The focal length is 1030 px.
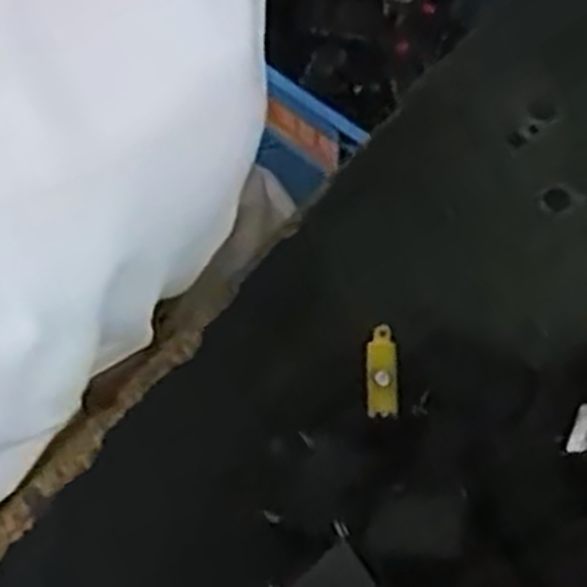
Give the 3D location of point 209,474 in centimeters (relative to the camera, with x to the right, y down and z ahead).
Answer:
(-2.7, 5.8, 33.5)

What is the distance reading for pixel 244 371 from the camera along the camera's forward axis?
1.168ft

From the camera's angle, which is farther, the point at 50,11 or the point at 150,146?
the point at 150,146

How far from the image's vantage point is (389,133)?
1.341 ft

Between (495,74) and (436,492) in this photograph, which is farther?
(495,74)

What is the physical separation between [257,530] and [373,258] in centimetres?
10.9

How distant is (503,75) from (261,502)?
20.9 cm

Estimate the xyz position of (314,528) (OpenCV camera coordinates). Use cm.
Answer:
(0.7, 7.2, 32.1)

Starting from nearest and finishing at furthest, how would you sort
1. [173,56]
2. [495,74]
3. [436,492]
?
[173,56], [436,492], [495,74]

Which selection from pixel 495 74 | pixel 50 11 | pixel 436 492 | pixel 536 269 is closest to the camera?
pixel 50 11

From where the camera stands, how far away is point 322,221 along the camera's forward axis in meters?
0.388

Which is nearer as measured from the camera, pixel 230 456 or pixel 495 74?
pixel 230 456

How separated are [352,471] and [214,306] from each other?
80 mm

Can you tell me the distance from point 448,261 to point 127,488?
0.138 metres

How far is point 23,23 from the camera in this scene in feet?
0.708

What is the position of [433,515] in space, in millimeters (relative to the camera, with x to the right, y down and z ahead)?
(42, 66, 312)

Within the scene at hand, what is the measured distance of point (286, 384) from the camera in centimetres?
35.2

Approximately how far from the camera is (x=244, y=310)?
1.208 ft

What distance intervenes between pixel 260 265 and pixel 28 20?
0.174 meters

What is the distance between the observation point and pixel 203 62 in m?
0.248

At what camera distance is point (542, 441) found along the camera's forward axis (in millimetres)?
326

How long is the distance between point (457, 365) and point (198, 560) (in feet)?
0.344

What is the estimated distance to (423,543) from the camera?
0.306 meters
